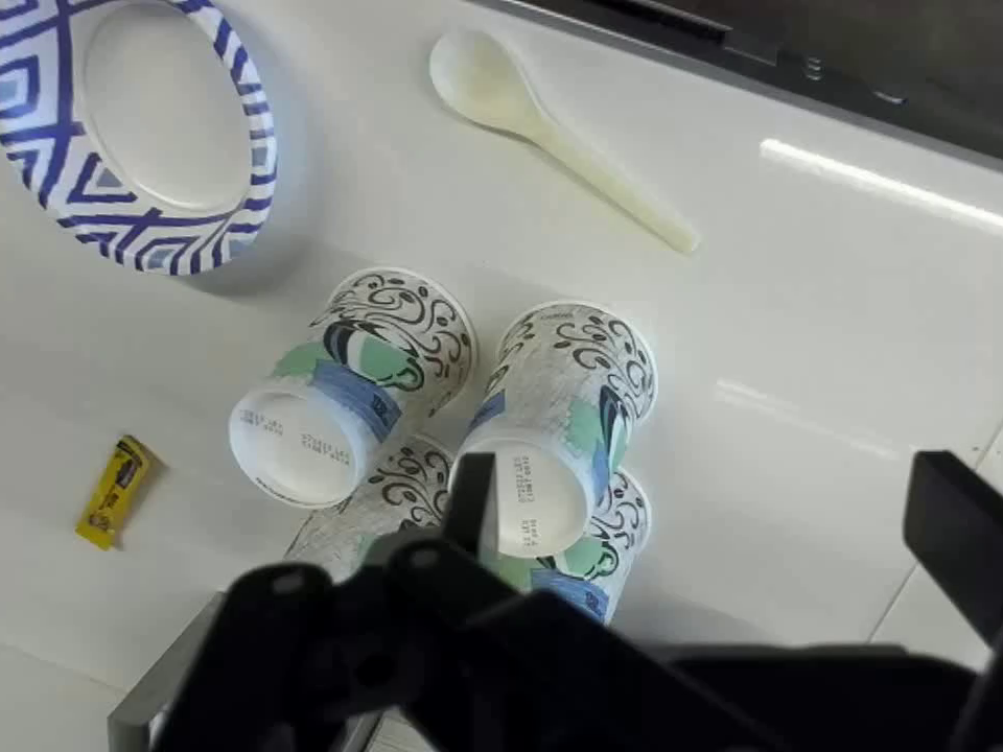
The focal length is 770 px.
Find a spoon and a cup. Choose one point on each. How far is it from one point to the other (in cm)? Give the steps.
Spoon: at (481, 85), depth: about 34.6 cm
Cup: at (378, 367), depth: about 34.0 cm
Difference in the image plane: about 13.5 cm
Depth difference = 34.6 - 34.0 = 0.6 cm
Total distance = sqrt(difference in the image plane^2 + depth difference^2) = sqrt(13.5^2 + 0.6^2) = 13.5 cm
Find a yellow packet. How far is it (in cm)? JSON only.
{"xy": [127, 466], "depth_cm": 50.8}
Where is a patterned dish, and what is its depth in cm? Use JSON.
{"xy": [161, 236], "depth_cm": 39.9}
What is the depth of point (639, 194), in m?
0.357
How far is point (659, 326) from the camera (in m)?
0.388
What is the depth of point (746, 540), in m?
0.438
